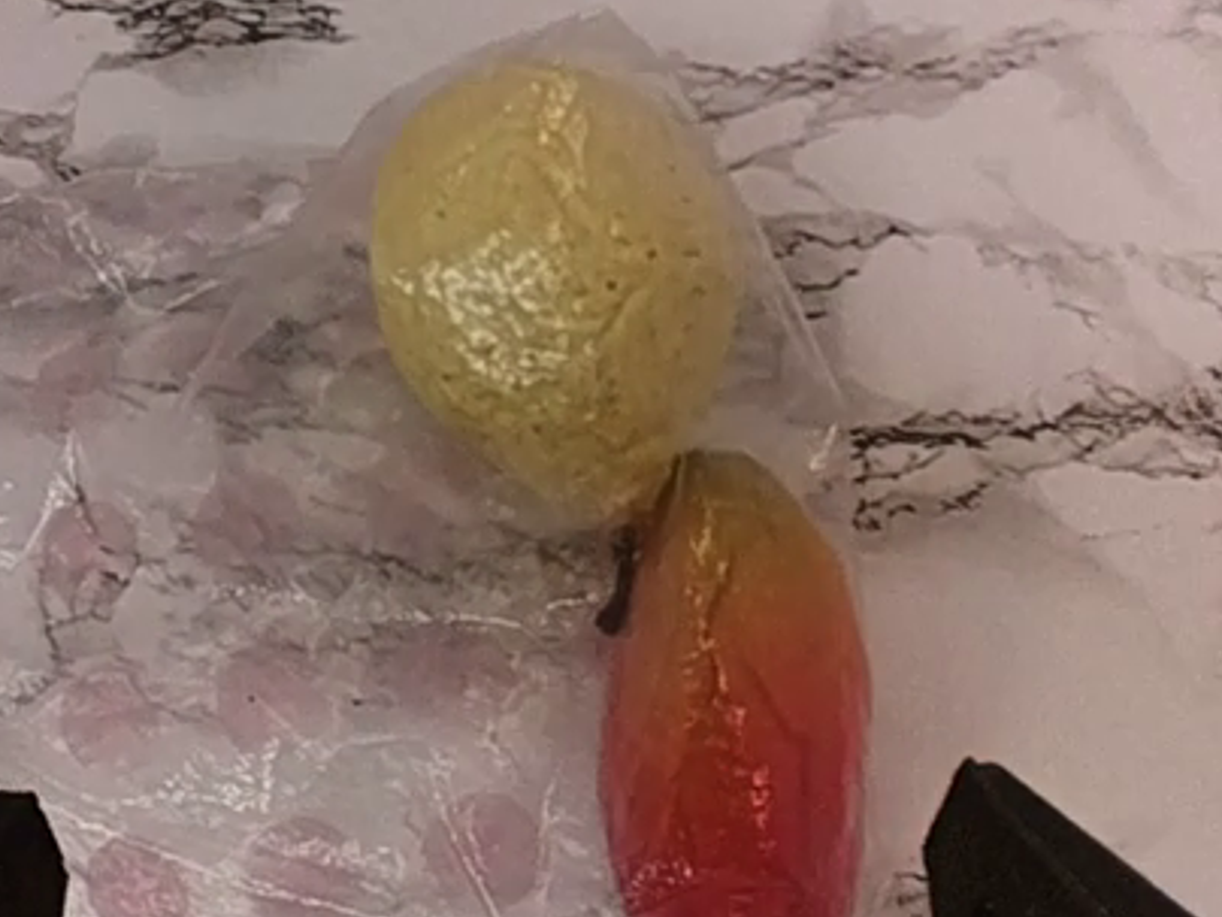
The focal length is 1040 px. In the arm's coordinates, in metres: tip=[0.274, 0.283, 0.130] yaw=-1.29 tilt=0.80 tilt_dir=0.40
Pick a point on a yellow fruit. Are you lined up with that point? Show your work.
Yellow fruit: at (555, 252)
Spot straight below the gripper: (556, 754)
Offset right in the image ≈ 0.005 m
Offset up in the image ≈ 0.085 m
Image right, in the arm's axes = (cos(yaw), sin(yaw)) = (cos(-1.29), sin(-1.29)) = (0.277, -0.961)
Image up, in the arm's axes = (-sin(yaw), cos(yaw)) = (0.961, 0.277)
Move = offset right × image right + offset up × image up = 0.005 × (0.277, -0.961) + 0.085 × (0.961, 0.277) = (0.083, 0.019) m
New position = tip + move = (0.274, 0.283) + (0.083, 0.019) = (0.357, 0.302) m
Length of the move = √(0.083² + 0.019²) = 0.085 m
Lined up (within 0.02 m)? 0.085 ≥ 0.02, so no
